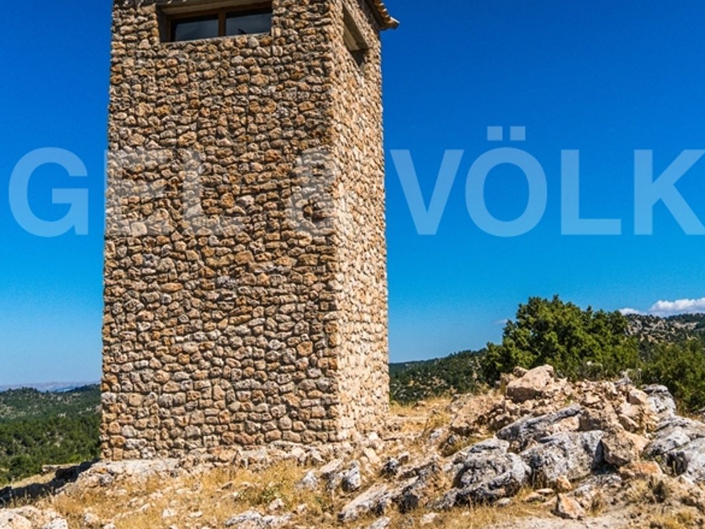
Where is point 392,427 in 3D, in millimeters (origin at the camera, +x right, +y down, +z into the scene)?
(683, 2673, 11810)

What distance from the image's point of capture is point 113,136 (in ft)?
36.6

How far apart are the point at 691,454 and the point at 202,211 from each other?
24.2 feet

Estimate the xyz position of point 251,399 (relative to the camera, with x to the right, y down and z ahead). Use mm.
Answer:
(-1436, 1916, 10407)

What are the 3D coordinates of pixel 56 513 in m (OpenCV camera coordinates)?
(-3.72, 3.11, 9.47)

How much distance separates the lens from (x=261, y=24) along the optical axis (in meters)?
10.9

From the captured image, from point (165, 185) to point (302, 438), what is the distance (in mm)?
4356

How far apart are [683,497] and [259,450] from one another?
5921mm

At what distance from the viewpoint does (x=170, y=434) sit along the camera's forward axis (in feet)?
35.0

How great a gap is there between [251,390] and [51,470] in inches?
373

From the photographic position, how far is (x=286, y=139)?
1056cm

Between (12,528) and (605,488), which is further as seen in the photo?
(12,528)

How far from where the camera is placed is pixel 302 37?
417 inches

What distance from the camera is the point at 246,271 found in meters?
10.6

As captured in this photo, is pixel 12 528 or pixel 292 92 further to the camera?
pixel 292 92

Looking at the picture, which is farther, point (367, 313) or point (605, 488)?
point (367, 313)

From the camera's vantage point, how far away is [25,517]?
29.6 feet

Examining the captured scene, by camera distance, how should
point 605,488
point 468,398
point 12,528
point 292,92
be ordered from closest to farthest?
point 605,488, point 12,528, point 292,92, point 468,398

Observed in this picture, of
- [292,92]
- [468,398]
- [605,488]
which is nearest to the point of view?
[605,488]

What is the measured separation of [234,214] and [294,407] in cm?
299

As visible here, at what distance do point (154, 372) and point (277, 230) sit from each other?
9.08 feet

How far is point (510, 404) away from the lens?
31.4 ft

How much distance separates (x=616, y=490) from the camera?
6635 mm
